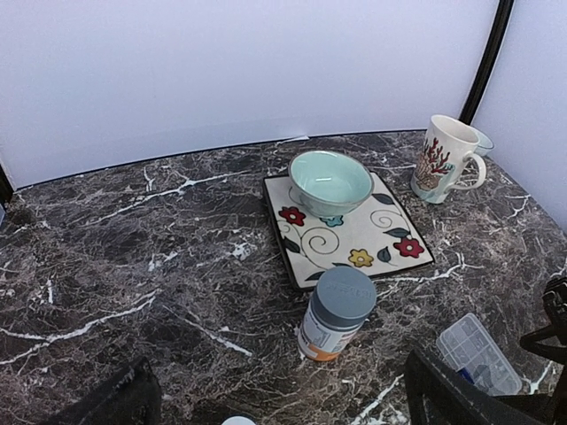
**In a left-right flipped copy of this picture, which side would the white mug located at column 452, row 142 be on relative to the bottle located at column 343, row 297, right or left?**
Left.

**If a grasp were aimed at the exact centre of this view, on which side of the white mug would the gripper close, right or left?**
Left.

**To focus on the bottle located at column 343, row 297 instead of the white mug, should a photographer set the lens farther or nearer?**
Nearer.

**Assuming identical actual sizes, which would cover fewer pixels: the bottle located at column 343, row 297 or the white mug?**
The white mug.

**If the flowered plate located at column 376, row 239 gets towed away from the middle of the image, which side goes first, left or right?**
Right.

